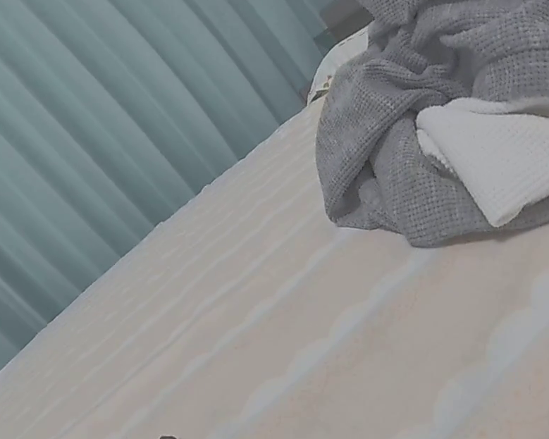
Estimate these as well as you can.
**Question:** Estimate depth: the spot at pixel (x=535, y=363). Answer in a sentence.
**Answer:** The spot at pixel (x=535, y=363) appears at a camera distance of 102 millimeters.

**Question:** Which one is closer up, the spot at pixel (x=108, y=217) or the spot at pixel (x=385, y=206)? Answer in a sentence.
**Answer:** Depth-wise, of the spot at pixel (x=108, y=217) and the spot at pixel (x=385, y=206), the nearer is the spot at pixel (x=385, y=206).

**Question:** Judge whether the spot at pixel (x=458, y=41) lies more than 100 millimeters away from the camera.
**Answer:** yes

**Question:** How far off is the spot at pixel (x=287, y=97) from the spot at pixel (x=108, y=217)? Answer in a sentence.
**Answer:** The distance from the spot at pixel (x=108, y=217) to the spot at pixel (x=287, y=97) is 812 millimeters.

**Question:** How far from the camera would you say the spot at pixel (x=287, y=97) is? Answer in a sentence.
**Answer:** The estimated depth of the spot at pixel (x=287, y=97) from the camera is 1460 millimeters.

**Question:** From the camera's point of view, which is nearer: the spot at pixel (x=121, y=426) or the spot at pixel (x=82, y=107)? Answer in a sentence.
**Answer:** Weighing the spot at pixel (x=121, y=426) against the spot at pixel (x=82, y=107) for camera distance, the nearer is the spot at pixel (x=121, y=426).

